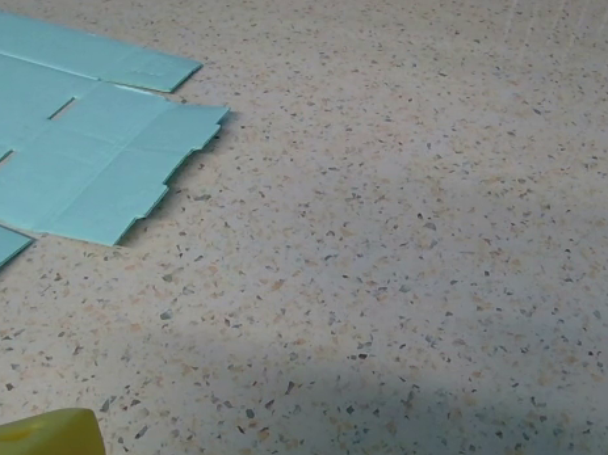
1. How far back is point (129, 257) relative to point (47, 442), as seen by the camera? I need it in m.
by 0.132m
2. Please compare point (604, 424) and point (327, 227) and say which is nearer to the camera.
The nearer one is point (604, 424).
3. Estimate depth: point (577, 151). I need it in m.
Somewhere near 0.249m.
